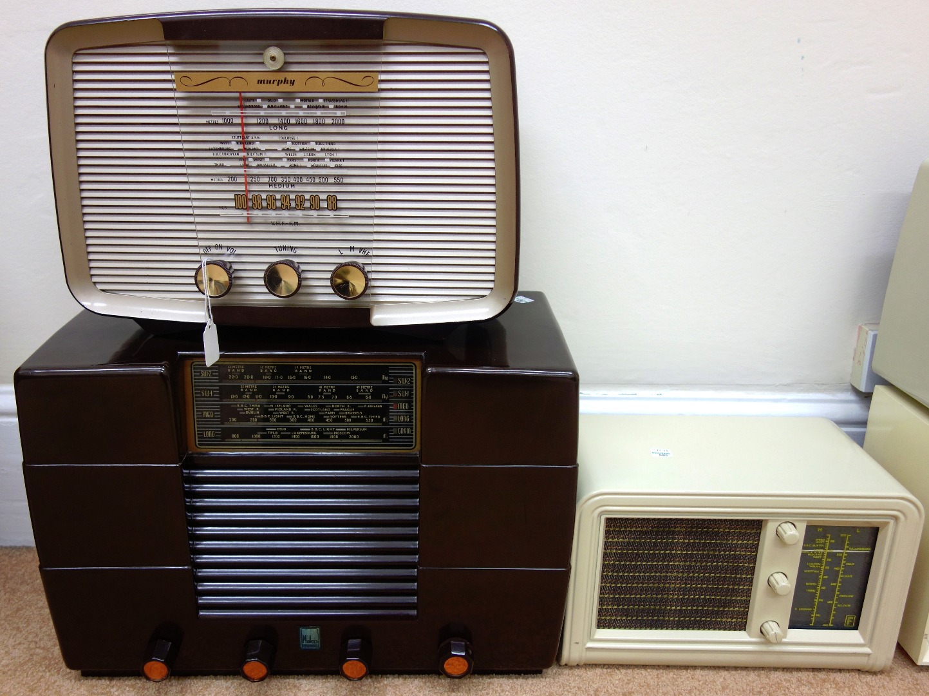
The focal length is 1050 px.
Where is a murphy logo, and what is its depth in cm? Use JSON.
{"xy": [276, 82], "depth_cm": 90.5}
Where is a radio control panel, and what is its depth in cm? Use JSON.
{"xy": [302, 405], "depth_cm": 97.7}
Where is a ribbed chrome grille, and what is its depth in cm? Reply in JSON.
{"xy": [377, 195], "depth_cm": 93.7}
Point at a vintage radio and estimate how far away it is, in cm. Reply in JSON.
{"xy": [304, 498], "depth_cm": 100.5}
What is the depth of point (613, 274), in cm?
120.6
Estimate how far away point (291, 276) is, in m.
0.943
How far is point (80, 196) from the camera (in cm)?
94.3
